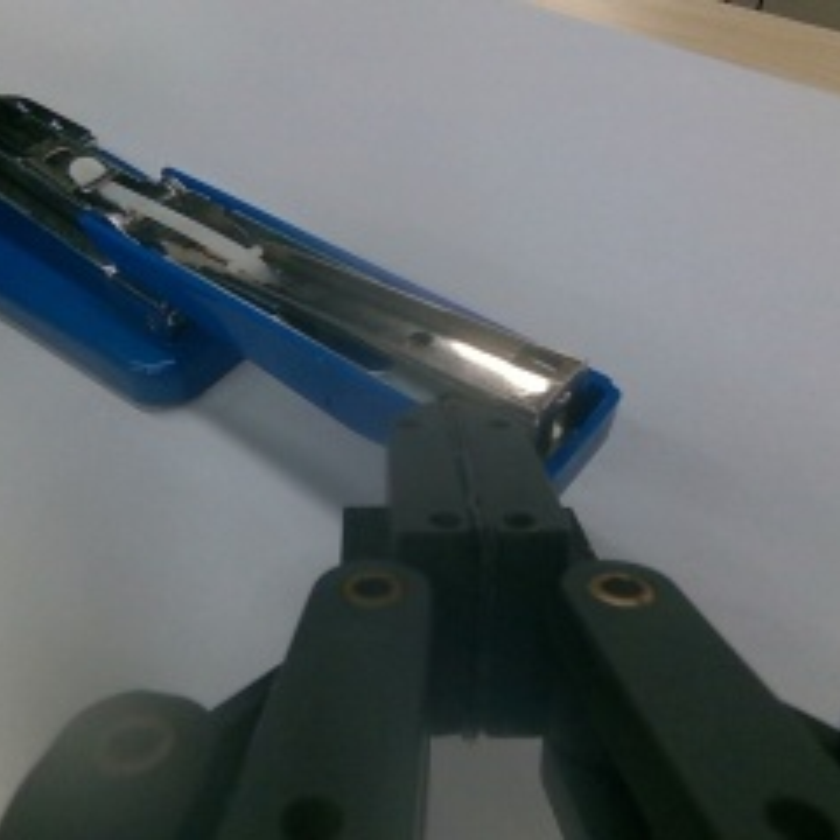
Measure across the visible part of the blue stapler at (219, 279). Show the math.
True size ≈ 4.7 cm
Edge pixels: (157, 404), (256, 206)
Size in the image = √((256 − 157)² + (404 − 206)²) = 221 px
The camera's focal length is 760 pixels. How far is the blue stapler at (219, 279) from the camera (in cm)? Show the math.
Depth = focal length × true size ÷ size in the image = 760 × 4.7 ÷ 221 = 16.2 cm
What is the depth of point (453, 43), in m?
0.276
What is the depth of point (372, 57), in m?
0.270
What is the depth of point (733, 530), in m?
0.143
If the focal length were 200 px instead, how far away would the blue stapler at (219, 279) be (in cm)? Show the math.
Depth = focal length × true size ÷ size in the image = 200 × 4.7 ÷ 221 = 4.3 cm
